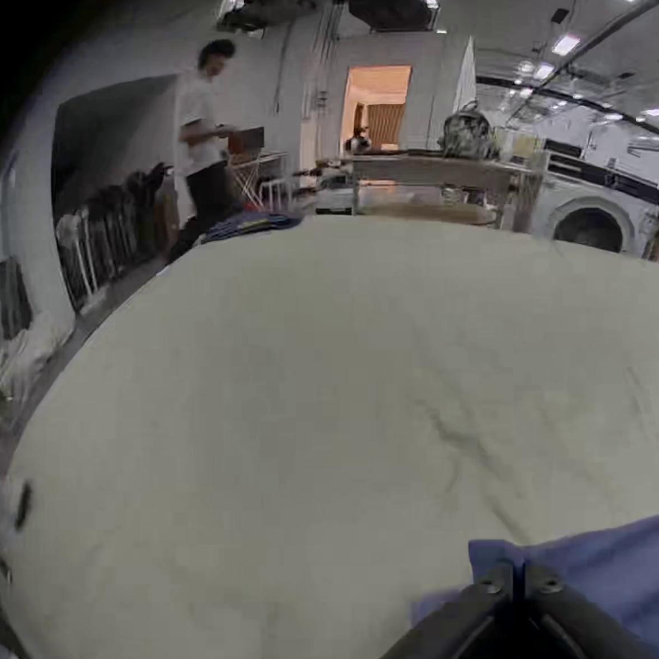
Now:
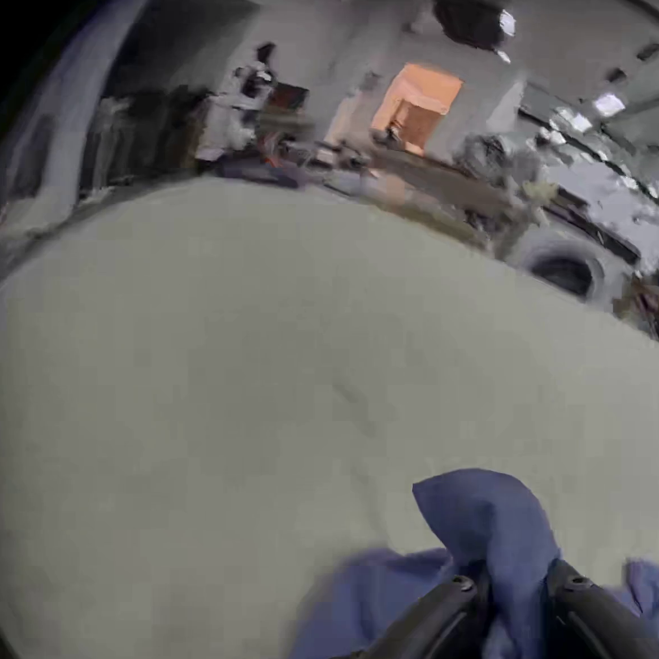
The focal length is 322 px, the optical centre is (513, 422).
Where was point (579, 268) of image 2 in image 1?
[601, 218]
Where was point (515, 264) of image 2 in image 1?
[537, 231]
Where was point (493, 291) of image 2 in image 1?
[537, 270]
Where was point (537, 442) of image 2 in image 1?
[643, 425]
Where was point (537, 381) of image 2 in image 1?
[618, 358]
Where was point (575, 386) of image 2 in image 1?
[653, 351]
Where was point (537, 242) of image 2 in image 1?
[553, 203]
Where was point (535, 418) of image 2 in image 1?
[632, 399]
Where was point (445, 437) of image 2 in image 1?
[560, 448]
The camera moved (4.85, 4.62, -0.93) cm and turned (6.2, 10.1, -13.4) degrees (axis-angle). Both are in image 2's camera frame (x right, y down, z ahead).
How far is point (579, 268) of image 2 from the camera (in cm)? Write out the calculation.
Same point in image 1: (601, 218)
Lens distortion: too large to triangulate
Depth ≈ 147.0 cm
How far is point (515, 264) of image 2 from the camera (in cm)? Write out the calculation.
Same point in image 1: (537, 231)
Lens distortion: too large to triangulate
Depth ≈ 143.2 cm
